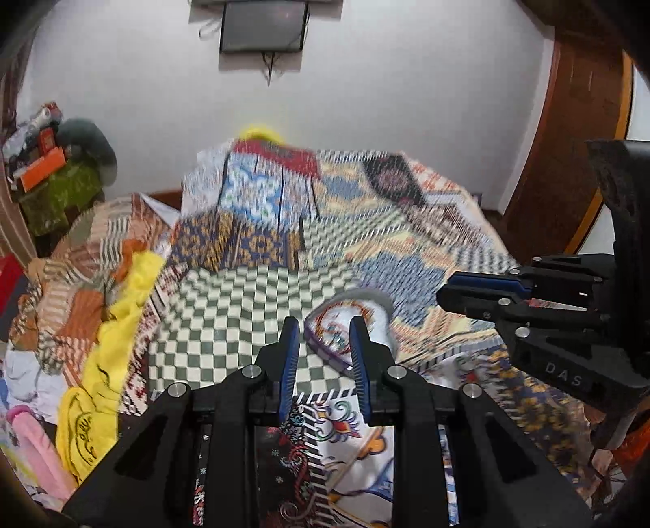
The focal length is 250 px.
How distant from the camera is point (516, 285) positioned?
117mm

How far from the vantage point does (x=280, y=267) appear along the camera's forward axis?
364 mm

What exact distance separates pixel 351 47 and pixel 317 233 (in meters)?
1.154

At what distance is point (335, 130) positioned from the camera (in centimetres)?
126.0

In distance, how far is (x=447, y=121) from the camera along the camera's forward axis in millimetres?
1295

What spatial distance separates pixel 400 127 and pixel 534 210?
1.283 meters

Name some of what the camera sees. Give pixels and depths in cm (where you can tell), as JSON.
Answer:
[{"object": "purple-rimmed jewelry tin", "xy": [380, 308], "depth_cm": 27.3}, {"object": "wall screen", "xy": [264, 24]}, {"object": "wooden door", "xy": [576, 134]}, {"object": "patchwork bedspread", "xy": [243, 308], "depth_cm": 27.5}, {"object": "yellow cloth", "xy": [109, 345]}]

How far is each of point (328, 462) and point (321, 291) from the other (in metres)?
0.204

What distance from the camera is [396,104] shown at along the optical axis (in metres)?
1.195

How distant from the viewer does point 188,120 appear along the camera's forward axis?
1.017m

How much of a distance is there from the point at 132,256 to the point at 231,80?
97.0cm

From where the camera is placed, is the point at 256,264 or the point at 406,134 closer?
the point at 256,264

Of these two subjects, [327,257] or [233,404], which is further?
[327,257]

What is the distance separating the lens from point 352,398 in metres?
0.221

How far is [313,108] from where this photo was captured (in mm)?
1148

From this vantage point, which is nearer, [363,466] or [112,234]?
[363,466]

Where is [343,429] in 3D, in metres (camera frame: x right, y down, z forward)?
(0.016, 0.155, 0.194)

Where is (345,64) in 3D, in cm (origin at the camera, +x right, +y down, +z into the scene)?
(10.2, -102.4, 99.6)
